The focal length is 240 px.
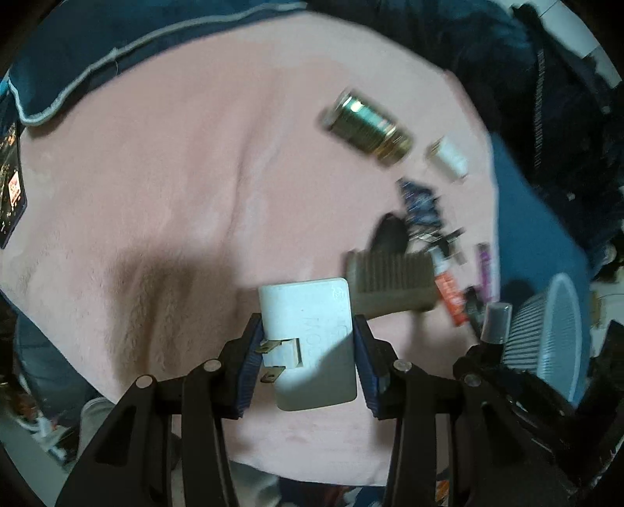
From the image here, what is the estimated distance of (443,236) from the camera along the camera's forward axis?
21.7 cm

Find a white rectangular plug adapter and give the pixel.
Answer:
(312, 339)

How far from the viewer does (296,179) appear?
17.9 centimetres

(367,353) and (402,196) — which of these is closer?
(367,353)

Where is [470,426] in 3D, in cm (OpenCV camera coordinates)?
(4.4, 4.6, 4.3)

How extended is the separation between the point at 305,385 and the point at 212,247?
0.101 m

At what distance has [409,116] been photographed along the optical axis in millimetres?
263

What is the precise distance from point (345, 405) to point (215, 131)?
23.5cm

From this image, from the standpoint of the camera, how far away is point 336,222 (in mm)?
180

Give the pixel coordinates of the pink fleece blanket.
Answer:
(156, 176)

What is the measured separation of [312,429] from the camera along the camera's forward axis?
14.2 centimetres

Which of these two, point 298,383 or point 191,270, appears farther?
point 191,270

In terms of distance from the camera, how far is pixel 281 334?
10.0 cm

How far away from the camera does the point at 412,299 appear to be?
18.0cm

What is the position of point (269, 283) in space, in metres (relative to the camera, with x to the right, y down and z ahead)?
(-0.027, 0.015, 0.154)

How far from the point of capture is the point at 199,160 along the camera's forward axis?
6.09 inches

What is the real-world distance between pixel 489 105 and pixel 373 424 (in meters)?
0.622

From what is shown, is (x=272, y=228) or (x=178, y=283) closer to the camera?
(x=178, y=283)

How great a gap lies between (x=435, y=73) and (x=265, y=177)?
0.516m
